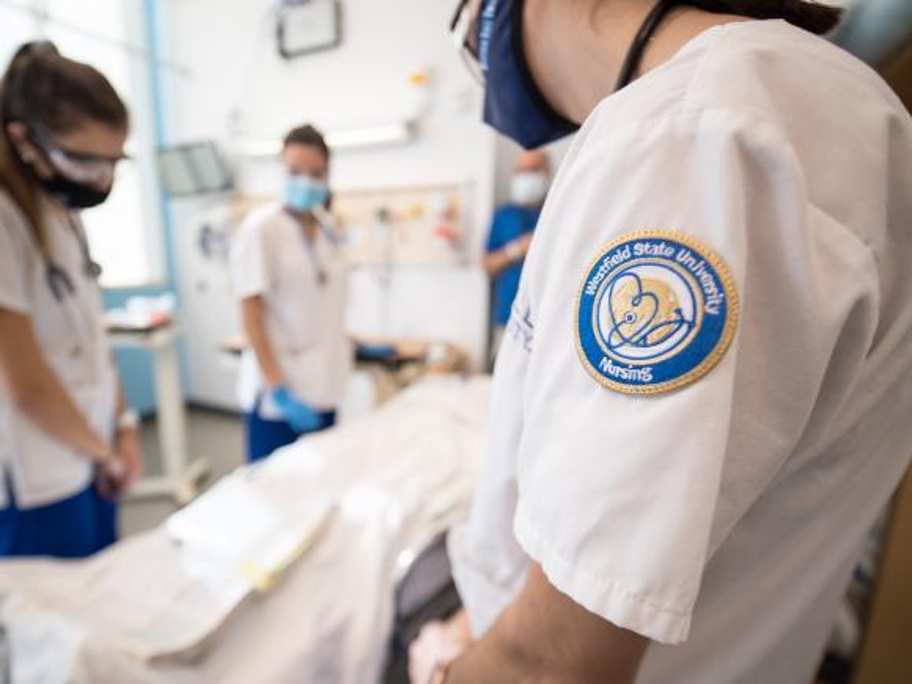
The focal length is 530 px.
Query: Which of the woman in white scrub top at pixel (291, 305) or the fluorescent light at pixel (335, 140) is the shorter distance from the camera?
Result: The woman in white scrub top, it seems.
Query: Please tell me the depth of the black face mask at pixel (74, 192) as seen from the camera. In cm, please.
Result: 83.4 cm or so.
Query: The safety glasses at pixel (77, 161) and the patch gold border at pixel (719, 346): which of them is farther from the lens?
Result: The safety glasses is deeper.
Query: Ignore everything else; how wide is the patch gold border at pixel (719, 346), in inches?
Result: It's about 3.7 in across.
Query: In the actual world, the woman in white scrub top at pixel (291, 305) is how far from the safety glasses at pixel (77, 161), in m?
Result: Just about 0.544 m.
